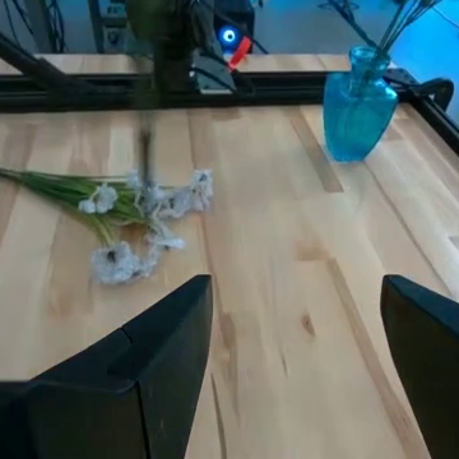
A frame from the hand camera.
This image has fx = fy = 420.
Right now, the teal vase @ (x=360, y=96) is 15.8 in from the gripper tips.
